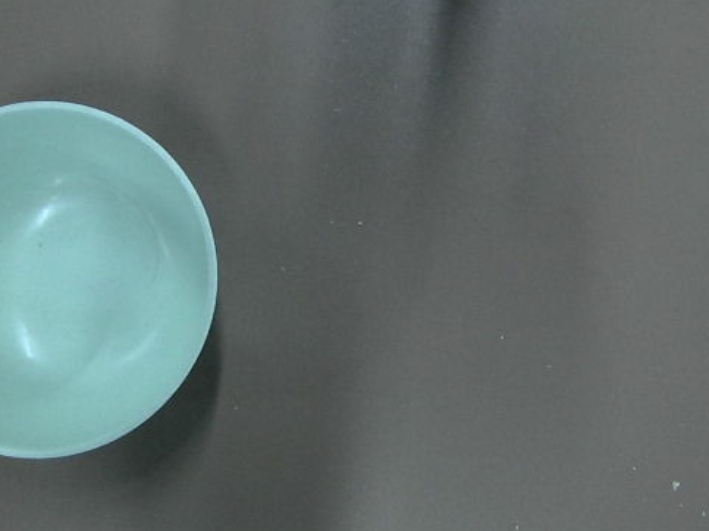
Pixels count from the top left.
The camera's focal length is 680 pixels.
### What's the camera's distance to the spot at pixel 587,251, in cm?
The spot at pixel 587,251 sits about 30.6 centimeters away.

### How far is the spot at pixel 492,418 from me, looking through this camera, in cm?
Approximately 30.2 centimeters.

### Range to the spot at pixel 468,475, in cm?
Estimated at 30.1 centimeters.

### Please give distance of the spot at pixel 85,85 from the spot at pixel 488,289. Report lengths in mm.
approx 206 millimeters

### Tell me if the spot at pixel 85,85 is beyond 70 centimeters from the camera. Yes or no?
no

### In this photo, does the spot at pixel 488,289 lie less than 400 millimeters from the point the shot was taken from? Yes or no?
yes

